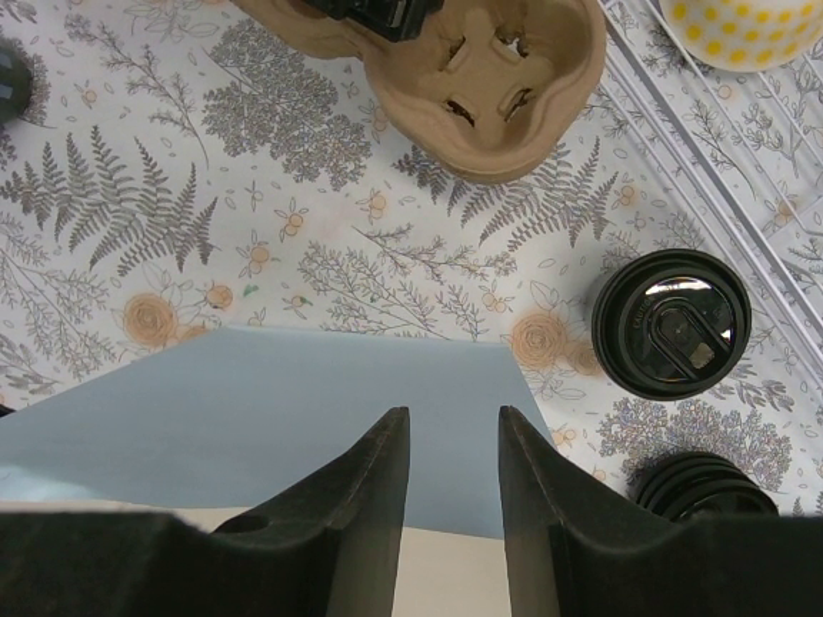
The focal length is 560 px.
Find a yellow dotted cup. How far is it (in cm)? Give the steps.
Location: (732, 34)
Edges: (676, 35), (822, 35)
Apparent size = 822 - 676 = 146 px
Real size ~ 8.8 cm
Depth = focal length * real size / apparent size = 560 * 8.8 / 146 = 33.8 cm
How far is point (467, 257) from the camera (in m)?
0.41
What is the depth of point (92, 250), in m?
0.41
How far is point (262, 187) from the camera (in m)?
0.40
